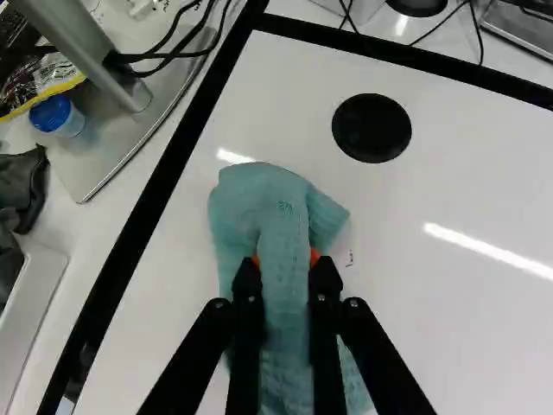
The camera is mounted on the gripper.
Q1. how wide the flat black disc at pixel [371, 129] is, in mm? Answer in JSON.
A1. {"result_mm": 90}

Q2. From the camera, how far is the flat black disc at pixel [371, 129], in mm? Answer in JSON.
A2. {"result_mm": 233}

